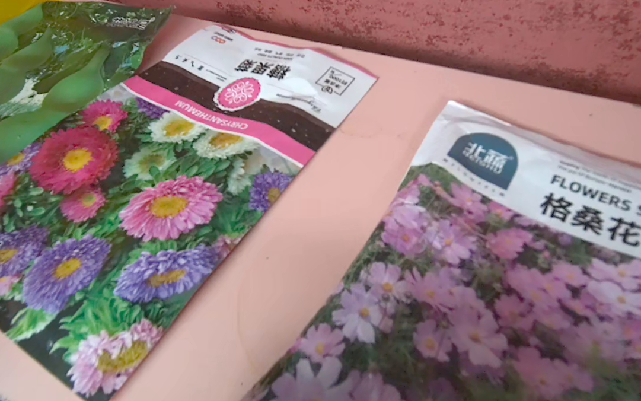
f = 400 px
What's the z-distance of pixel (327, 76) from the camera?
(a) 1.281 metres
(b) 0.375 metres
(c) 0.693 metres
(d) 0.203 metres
(d)
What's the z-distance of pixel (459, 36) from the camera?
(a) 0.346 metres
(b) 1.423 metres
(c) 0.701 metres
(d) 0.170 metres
(a)
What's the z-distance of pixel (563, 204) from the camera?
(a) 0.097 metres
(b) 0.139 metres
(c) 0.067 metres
(b)
